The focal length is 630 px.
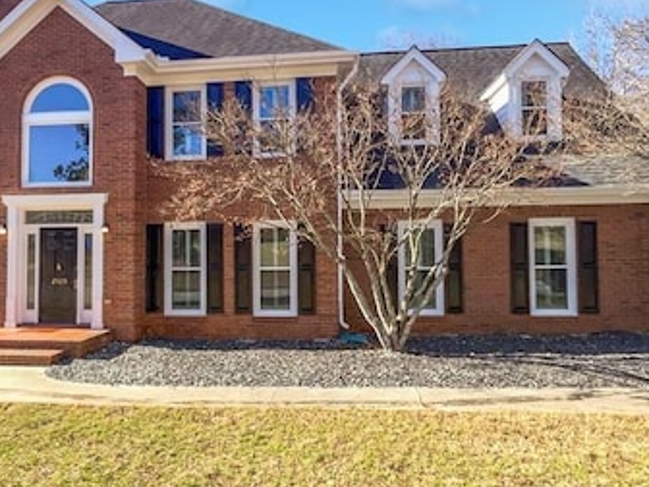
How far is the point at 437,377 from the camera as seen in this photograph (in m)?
10.2

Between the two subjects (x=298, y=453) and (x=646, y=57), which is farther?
(x=646, y=57)

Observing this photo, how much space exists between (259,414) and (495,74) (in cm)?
1231

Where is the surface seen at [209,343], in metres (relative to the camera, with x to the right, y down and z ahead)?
(-2.43, 2.05, 12.98)

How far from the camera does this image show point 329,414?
8.16 metres

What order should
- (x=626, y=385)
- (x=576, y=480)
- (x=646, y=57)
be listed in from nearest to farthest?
(x=576, y=480)
(x=626, y=385)
(x=646, y=57)

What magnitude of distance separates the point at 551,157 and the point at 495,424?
774 centimetres

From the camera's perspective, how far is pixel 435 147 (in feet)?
39.5

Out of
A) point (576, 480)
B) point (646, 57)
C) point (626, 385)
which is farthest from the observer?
point (646, 57)

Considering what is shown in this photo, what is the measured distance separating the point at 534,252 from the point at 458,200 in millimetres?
3601

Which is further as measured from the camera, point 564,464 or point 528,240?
point 528,240

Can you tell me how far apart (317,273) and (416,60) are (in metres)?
5.41

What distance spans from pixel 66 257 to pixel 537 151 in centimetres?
1082

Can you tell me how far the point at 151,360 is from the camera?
11.1m

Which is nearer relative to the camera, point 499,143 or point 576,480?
point 576,480

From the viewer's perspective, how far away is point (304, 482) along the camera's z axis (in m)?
5.81

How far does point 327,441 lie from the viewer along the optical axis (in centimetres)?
700

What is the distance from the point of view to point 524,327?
566 inches

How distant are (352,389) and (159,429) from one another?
3.18 m

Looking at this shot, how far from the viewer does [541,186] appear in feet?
45.9

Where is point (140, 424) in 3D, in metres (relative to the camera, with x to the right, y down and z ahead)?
(-2.25, 2.17, 7.48)

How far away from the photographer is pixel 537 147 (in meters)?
14.9

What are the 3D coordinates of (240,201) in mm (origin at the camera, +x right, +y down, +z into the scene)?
(-1845, -911, 13334)
